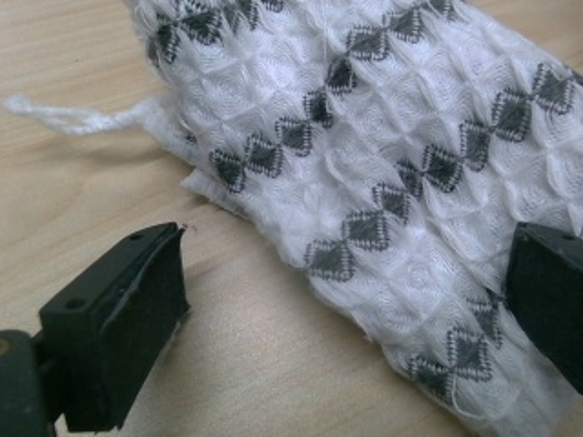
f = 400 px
Input: please estimate depth for the surface at (328, 361)
Report lengths in cm. Round it. Spell it out.
Output: Ten centimetres
Input: please estimate depth for the surface at (122, 144)
Report lengths in cm. Round it. Spell it out.
Output: Thirteen centimetres
Input: please estimate depth for the surface at (441, 317)
Report lengths in cm. Round it. Spell it out.
Output: Nine centimetres
Input: please estimate depth for the surface at (55, 57)
Report lengths in cm. Round it. Spell it out.
Output: Fifteen centimetres
Input: please estimate depth for the surface at (50, 82)
Report lengths in cm. Round it. Spell it out.
Output: Fourteen centimetres
Input: please estimate depth for the surface at (48, 113)
Report lengths in cm. Round it. Spell it out.
Output: Thirteen centimetres
Input: Is the gap between the camera and the surface at (571, 272) smaller than 3 centimetres? Return a boolean.
Output: False
